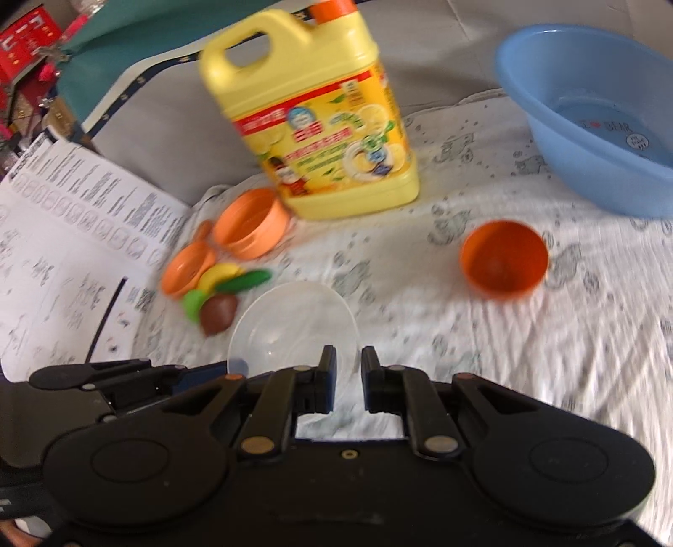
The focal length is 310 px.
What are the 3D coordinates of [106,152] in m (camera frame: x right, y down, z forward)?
(-0.527, -0.274, 0.490)

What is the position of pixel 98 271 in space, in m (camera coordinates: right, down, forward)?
(-0.438, -0.011, 0.421)

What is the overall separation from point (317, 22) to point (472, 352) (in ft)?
0.90

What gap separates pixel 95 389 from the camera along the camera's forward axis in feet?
0.37

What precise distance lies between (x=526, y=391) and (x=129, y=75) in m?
0.67

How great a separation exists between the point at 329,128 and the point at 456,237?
0.14 meters

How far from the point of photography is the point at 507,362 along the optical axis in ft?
0.63

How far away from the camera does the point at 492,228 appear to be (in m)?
0.22

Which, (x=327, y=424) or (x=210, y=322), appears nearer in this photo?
(x=327, y=424)

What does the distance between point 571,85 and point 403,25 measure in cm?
22.3

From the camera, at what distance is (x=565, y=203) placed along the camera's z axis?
23.1 centimetres

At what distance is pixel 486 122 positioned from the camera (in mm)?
302

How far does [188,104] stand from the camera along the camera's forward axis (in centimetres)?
39.5

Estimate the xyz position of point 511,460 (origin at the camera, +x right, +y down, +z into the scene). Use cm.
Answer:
(3.1, 3.5, 4.6)

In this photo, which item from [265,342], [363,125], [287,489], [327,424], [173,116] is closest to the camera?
[287,489]

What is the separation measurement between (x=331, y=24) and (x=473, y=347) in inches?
10.29

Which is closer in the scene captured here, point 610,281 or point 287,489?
point 287,489

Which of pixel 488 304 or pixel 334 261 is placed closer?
pixel 488 304

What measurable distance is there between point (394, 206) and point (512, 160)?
0.14 meters

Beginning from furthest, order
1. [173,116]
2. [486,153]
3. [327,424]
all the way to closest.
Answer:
[173,116]
[486,153]
[327,424]

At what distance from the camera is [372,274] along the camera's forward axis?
278 mm

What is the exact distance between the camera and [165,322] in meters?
0.37

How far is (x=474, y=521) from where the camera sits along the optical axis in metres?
0.04
